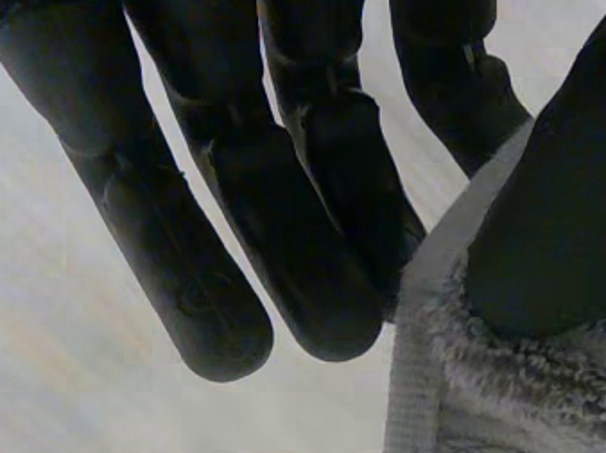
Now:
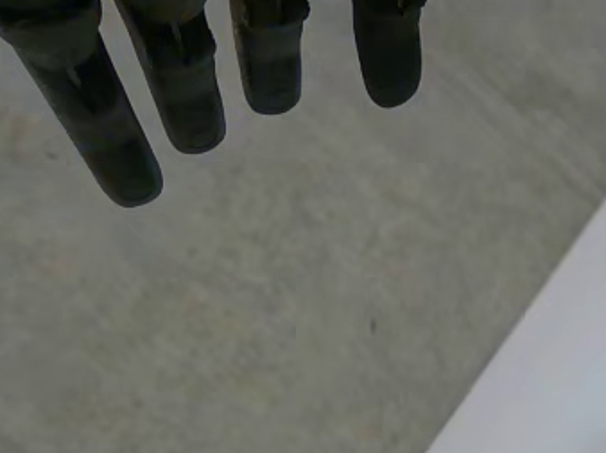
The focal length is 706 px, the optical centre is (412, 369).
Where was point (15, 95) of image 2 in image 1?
[135, 299]
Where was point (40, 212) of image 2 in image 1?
[135, 410]
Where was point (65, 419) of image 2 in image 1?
out of view
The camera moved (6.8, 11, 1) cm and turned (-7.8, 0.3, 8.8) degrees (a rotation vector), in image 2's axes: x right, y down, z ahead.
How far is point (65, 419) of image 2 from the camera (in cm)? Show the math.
Match in image 1: out of view, so can't triangulate
Estimated depth ≈ 55.3 cm
